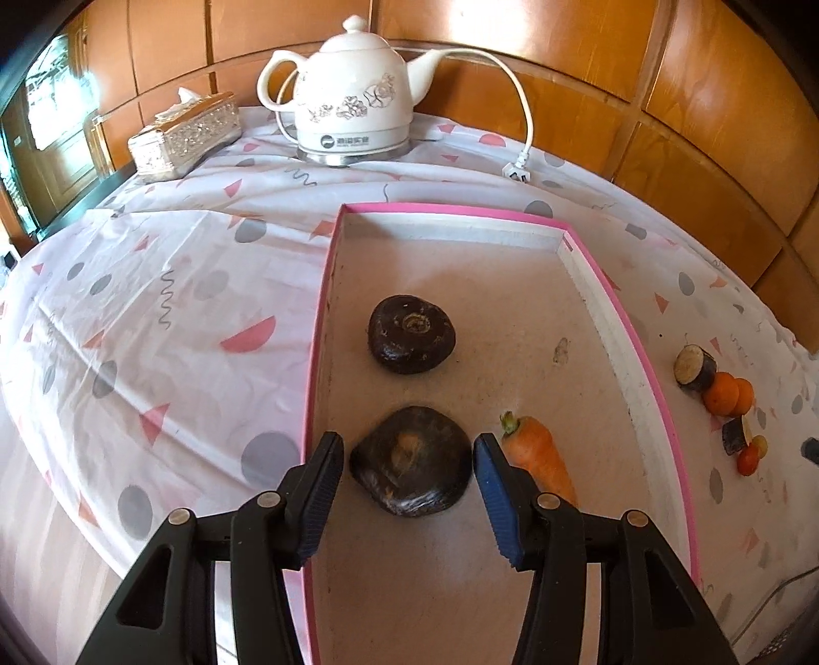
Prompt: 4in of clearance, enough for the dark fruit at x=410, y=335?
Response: yes

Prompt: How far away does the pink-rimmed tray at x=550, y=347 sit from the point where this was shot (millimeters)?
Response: 186

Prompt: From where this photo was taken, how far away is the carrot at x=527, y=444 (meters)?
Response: 0.132

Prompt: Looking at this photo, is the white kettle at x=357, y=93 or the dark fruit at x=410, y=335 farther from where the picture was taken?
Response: white kettle

